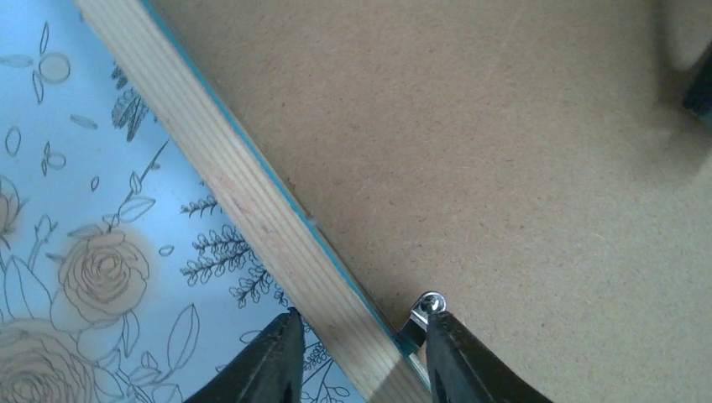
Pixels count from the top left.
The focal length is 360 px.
how far the surface at (x=287, y=37) from the surface at (x=72, y=269)
[mm] Digits only.

96

please estimate depth for the surface at (x=382, y=112)
[mm] Digits only.

107

What's the distance from my viewpoint to the surface at (x=466, y=52)? [mm] Digits only.

108

Checking: how far is the surface at (x=668, y=380) from my camera right now? [mm] Digits only.

109

